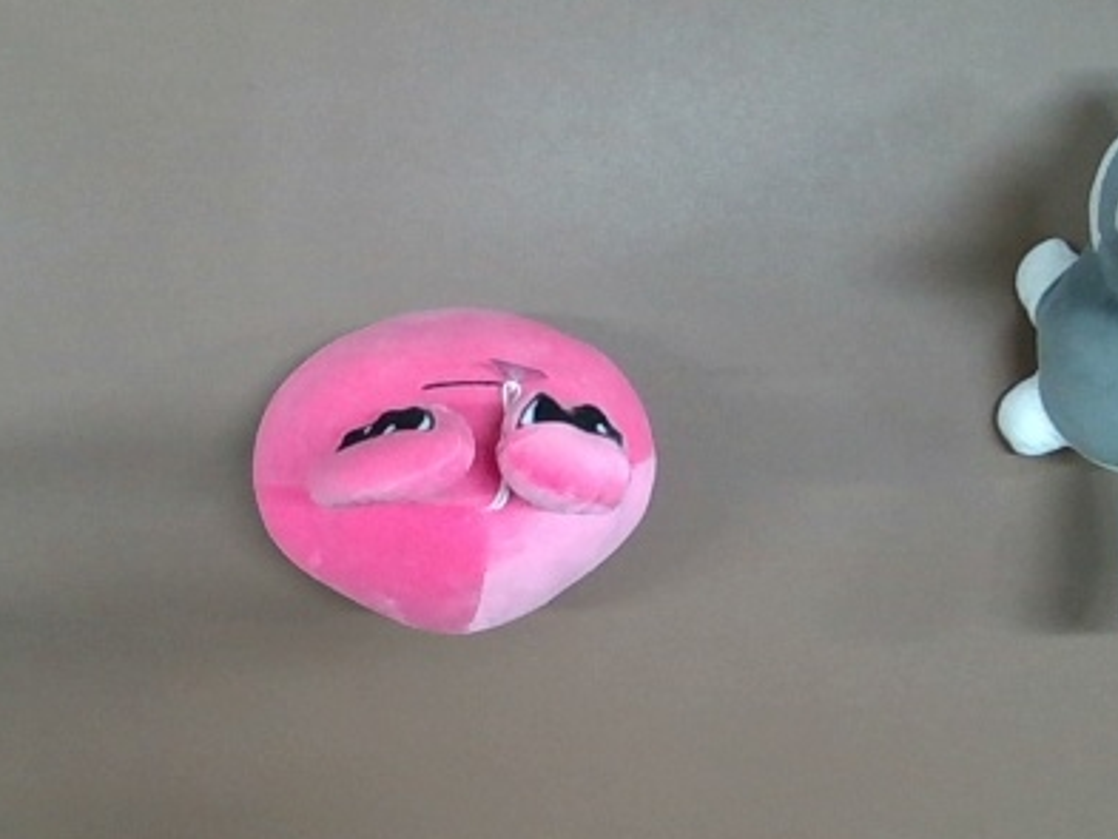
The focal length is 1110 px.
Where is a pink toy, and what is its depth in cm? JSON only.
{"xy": [453, 459], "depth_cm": 41.5}
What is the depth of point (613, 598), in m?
0.613
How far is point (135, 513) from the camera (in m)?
0.606
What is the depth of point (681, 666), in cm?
62.0
